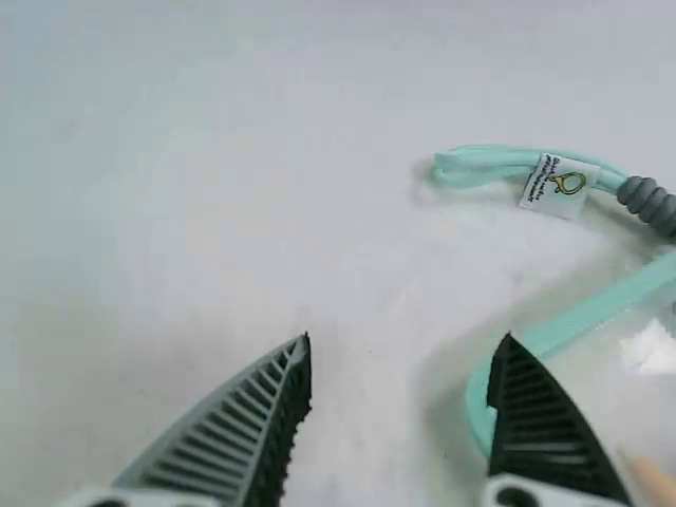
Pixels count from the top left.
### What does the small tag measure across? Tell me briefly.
3cm or so.

